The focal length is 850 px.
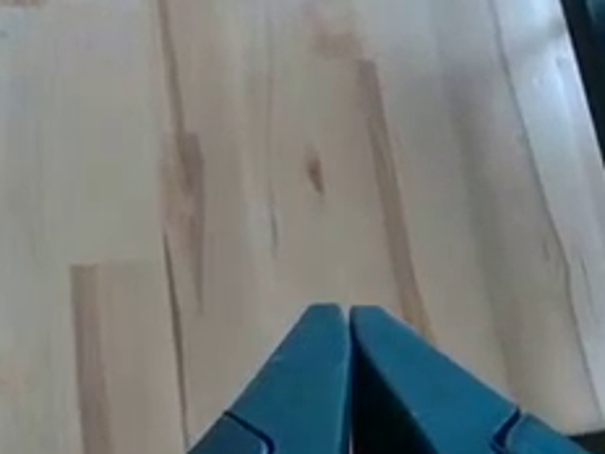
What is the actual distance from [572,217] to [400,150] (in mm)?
116

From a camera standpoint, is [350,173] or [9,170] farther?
[350,173]

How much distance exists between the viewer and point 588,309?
18.94 inches

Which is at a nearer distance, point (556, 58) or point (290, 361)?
point (290, 361)

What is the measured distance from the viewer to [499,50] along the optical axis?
1.692 feet

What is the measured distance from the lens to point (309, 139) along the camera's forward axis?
0.441 meters

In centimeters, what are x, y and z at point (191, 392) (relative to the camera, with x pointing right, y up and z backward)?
(-4.9, -7.2, -37.5)

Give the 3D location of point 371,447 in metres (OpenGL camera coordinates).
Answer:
(0.007, -0.023, -0.090)

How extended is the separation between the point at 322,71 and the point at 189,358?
0.173m

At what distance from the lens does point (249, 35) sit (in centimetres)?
44.5

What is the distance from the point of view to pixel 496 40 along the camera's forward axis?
518 mm

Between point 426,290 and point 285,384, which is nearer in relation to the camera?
point 285,384

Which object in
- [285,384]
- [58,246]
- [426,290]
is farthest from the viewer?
[426,290]

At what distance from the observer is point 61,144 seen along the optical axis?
0.385 meters

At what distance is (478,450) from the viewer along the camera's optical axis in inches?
2.71

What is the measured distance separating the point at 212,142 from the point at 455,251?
5.60 inches

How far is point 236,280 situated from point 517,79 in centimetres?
22.8

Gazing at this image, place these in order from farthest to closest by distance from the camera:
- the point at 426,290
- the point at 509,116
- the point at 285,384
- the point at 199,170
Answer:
the point at 509,116 > the point at 426,290 > the point at 199,170 > the point at 285,384

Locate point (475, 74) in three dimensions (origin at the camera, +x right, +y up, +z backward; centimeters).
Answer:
(10.2, 9.0, -50.2)

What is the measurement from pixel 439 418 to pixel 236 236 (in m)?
0.335

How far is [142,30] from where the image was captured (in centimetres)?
42.1

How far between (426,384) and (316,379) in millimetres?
11

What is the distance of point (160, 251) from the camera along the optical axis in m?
0.389
